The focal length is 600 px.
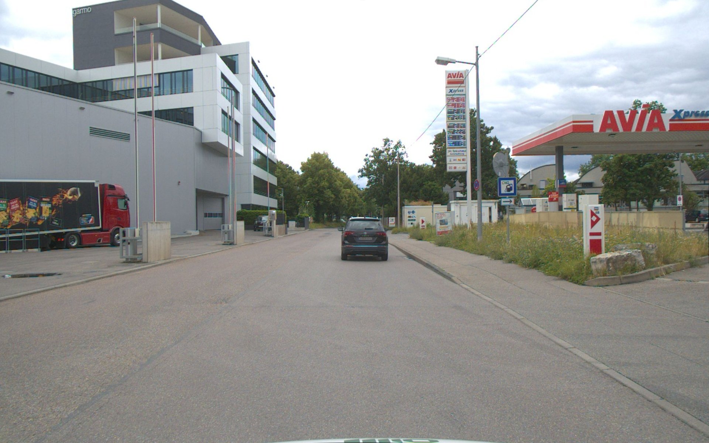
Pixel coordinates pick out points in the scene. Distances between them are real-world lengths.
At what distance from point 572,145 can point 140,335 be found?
2928cm

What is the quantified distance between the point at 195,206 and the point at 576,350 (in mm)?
49689

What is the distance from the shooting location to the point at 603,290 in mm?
11522

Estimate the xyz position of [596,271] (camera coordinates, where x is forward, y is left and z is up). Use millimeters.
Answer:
(12382, -4912, -1052)

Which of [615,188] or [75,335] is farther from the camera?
[615,188]

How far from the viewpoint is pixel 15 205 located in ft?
104

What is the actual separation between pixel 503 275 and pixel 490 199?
189 feet

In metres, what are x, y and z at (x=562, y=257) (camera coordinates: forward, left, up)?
(14.46, -4.92, -0.91)

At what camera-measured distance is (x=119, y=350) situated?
7.01 meters

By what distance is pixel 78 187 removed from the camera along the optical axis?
3591 cm

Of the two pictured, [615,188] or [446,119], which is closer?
[446,119]

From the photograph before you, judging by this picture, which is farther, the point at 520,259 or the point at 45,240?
the point at 45,240

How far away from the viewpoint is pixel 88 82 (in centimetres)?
6081

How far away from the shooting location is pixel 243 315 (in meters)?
9.50

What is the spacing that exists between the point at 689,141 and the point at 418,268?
860 inches

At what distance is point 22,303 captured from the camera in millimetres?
10918

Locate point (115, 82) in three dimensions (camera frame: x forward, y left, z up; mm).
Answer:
(59839, 24553, 12952)

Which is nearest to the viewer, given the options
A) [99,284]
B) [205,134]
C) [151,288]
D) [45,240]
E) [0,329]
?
[0,329]

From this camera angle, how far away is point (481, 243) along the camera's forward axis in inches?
859

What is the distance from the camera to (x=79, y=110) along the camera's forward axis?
41.1 m

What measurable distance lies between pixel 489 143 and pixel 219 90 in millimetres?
31878

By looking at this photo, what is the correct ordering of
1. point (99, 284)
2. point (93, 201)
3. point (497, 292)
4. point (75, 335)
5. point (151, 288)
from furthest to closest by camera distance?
1. point (93, 201)
2. point (99, 284)
3. point (151, 288)
4. point (497, 292)
5. point (75, 335)

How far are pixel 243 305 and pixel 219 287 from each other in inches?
117
